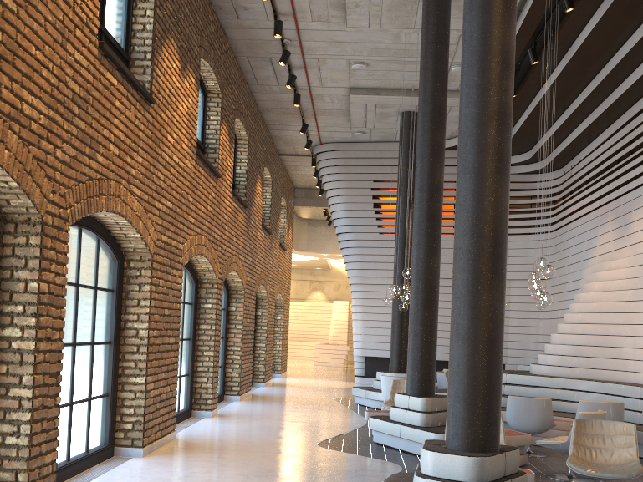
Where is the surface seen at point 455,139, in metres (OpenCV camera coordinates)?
(3.12, -2.34, 17.48)

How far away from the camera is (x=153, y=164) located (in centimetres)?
822

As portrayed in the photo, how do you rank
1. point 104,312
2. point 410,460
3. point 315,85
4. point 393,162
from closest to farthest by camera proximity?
point 104,312 < point 410,460 < point 315,85 < point 393,162

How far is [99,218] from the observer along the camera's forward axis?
288 inches

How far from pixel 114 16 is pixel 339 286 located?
31637 mm

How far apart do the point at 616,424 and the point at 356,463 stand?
286cm

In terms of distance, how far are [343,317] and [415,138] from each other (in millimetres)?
18870

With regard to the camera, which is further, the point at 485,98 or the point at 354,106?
the point at 354,106

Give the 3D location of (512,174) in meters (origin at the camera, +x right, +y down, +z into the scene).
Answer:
(4.53, -1.57, 17.72)

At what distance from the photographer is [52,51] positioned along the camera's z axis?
219 inches

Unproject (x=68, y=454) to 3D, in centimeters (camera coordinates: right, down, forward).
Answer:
(-240, 202, 684)

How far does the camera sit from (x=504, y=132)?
17.0 ft

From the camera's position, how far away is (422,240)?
9528 mm

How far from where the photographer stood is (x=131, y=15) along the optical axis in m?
8.15

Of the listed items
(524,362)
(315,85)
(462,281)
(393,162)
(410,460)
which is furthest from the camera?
(393,162)

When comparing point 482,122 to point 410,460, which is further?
point 410,460

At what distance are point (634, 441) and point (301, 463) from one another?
3.47 metres

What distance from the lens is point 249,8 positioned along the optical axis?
36.6 ft

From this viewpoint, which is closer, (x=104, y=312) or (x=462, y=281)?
(x=462, y=281)

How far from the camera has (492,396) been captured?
196 inches

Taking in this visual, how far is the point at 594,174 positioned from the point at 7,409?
468 inches

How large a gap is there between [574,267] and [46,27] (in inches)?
462

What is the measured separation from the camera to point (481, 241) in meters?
5.07
